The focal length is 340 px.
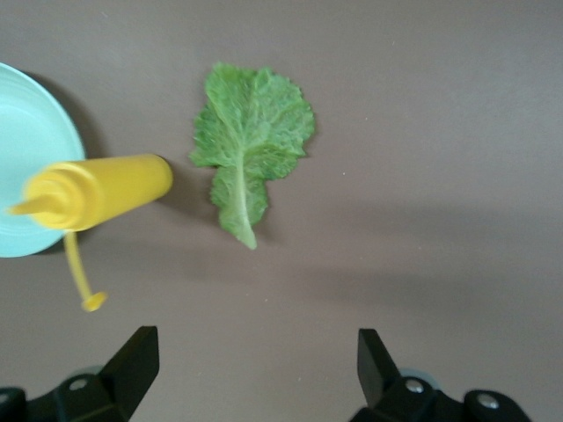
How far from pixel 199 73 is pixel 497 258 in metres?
0.364

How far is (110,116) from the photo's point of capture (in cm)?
34.6

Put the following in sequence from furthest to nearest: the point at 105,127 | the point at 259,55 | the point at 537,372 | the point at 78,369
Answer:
the point at 78,369 > the point at 537,372 > the point at 105,127 > the point at 259,55

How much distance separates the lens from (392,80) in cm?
32.6

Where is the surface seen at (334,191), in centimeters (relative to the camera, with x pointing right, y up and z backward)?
(5.3, 2.2, -35.3)

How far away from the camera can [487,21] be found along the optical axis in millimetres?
312

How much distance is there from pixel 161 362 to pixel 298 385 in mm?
168

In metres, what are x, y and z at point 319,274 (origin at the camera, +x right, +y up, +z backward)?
(0.040, -0.068, -0.374)

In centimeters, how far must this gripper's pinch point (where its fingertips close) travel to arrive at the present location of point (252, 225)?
20.8

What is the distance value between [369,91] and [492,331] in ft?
0.979

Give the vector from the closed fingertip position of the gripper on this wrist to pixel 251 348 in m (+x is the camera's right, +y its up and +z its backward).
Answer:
(-0.027, -0.100, -0.234)

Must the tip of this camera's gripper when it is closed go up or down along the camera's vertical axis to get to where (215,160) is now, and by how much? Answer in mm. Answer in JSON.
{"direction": "up", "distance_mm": 110}

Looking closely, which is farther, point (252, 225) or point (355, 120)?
point (252, 225)

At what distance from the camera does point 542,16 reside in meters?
0.309

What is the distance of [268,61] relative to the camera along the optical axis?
1.076ft

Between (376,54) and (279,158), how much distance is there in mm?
135

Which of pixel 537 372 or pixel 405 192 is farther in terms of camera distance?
pixel 537 372

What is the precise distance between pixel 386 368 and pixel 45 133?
386 millimetres

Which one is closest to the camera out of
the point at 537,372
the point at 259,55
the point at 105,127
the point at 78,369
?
the point at 259,55

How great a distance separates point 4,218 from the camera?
0.367m

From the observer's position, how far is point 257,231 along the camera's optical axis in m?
0.366

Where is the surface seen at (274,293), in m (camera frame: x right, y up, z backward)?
(-0.011, -0.090, -0.381)

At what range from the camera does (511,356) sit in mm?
385

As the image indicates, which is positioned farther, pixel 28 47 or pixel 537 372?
pixel 537 372

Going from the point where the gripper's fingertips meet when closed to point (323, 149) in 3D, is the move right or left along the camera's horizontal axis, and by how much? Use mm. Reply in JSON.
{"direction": "right", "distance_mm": 51}

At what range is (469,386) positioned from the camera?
15.60 inches

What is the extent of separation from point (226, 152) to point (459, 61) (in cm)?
23.8
